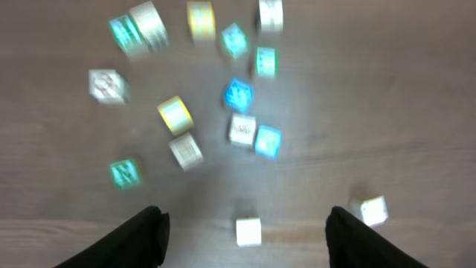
Q1. Is the green-bordered cube near [124, 170] too wide for fingers limited to a 1.4 centimeters opening? Answer in JSON.
A1. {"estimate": true}

Q2. Would you say the blue-faced cube near [266, 144] is narrower than 2.1 centimeters? Answer in JSON.
A2. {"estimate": false}

Q3. To reach the green-bordered cube near [124, 170], which way would the blue-faced cube near [266, 144] need to slide across the image, right or left? Answer in JSON.
A3. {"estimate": "left"}

